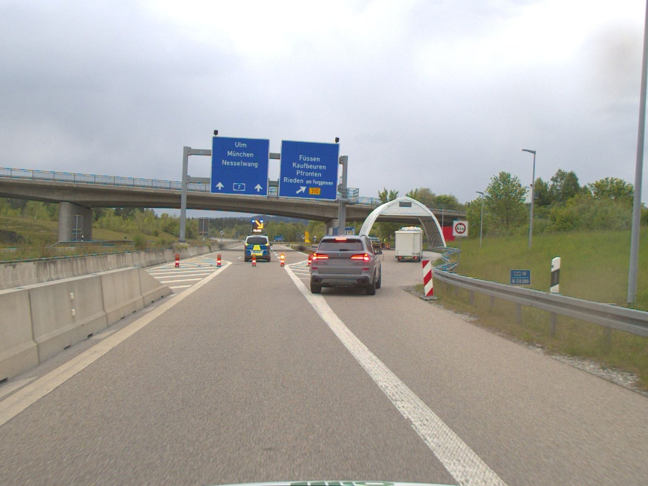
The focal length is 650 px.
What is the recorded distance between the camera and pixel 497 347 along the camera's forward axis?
9921 mm

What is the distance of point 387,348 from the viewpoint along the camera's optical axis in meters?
9.81

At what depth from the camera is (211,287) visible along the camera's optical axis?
22025mm

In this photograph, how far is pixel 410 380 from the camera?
7423mm

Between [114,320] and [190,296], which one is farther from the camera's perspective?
[190,296]

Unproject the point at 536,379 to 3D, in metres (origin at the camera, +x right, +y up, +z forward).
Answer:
(2.45, -1.49, 7.61)

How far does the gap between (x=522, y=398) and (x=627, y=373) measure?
2.37 m

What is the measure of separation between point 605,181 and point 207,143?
47.0 metres

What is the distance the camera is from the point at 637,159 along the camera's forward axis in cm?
1605

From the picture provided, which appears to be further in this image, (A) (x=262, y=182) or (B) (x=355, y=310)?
(A) (x=262, y=182)

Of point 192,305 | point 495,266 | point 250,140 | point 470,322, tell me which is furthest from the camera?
point 250,140

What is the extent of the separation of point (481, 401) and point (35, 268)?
1586cm

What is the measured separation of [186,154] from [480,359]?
179 feet

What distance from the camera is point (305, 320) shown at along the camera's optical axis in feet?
42.6

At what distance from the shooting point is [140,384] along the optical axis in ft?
22.8

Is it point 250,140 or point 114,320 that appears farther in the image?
point 250,140

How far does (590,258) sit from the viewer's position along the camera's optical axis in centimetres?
2773

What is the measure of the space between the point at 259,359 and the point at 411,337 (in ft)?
10.8

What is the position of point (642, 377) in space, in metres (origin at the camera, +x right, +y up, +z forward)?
(3.79, -1.53, 7.90)

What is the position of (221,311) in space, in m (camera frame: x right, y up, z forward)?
(-2.27, -1.45, 14.50)

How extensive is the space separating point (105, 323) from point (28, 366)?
3.64 meters

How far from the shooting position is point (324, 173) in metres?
60.3

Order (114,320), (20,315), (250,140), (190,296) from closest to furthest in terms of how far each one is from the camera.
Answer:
(20,315) < (114,320) < (190,296) < (250,140)
